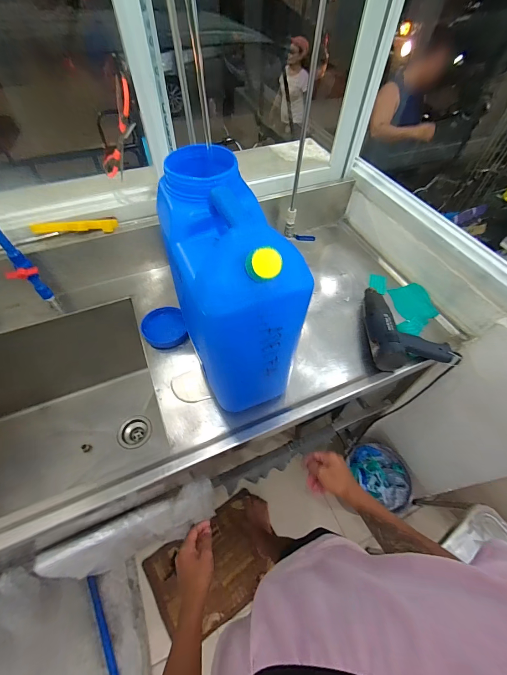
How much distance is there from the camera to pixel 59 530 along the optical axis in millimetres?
798

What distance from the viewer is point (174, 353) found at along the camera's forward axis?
0.723 meters

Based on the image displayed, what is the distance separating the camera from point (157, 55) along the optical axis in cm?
59.8

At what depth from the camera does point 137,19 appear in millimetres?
530

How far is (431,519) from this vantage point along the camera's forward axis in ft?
4.204

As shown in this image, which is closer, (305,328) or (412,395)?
(305,328)

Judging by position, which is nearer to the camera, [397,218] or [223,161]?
[223,161]

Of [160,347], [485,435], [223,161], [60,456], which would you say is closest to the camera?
[223,161]

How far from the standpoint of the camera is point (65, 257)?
74.4cm

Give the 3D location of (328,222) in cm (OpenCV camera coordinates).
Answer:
(27.5, -42.3, 105.6)

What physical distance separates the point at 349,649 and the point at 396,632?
40 millimetres

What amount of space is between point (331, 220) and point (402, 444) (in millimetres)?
919

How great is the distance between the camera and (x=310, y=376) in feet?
2.305

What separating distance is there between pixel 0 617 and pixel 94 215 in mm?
1149

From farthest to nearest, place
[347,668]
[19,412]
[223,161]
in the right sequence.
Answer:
[19,412], [223,161], [347,668]

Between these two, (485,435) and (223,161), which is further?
(485,435)

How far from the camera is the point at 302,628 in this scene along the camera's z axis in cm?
26.5

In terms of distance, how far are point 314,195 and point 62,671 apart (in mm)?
1702

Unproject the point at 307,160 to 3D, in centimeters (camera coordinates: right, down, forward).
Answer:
(21.0, -68.4, 110.4)

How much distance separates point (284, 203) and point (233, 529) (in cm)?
131.0

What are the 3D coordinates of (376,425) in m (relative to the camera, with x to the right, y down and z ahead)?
(0.545, 0.391, 1.268)

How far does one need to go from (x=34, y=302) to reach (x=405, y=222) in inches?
42.41

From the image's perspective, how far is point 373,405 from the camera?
1246 millimetres
